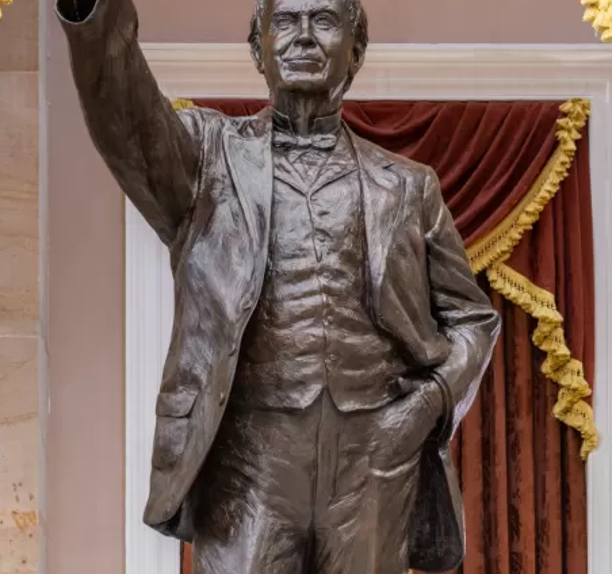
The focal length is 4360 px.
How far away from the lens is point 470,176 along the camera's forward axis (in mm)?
13434

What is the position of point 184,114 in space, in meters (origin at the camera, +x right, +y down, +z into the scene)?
(-0.24, -0.34, 8.56)

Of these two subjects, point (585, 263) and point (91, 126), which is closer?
point (91, 126)

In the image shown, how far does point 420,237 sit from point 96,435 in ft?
17.0

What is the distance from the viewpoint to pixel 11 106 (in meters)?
13.4

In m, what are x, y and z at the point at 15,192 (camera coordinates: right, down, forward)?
(-0.89, -0.29, 13.32)

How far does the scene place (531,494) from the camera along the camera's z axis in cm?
1341

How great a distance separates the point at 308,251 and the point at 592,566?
534cm

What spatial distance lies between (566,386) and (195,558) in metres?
5.26

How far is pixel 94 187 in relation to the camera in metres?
13.8

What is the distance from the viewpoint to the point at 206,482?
8224 millimetres

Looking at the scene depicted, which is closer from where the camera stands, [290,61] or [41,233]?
[290,61]

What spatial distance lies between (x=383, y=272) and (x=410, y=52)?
539 centimetres

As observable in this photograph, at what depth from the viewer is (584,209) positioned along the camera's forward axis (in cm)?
1366

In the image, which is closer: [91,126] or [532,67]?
[91,126]

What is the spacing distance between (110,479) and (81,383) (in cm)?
31

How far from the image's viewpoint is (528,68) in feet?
45.0

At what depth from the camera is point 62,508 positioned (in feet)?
44.7

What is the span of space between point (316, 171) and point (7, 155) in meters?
4.95

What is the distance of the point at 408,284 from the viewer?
8.40 meters

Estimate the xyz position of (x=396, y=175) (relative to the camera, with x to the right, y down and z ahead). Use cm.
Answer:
(18, -22, 858)
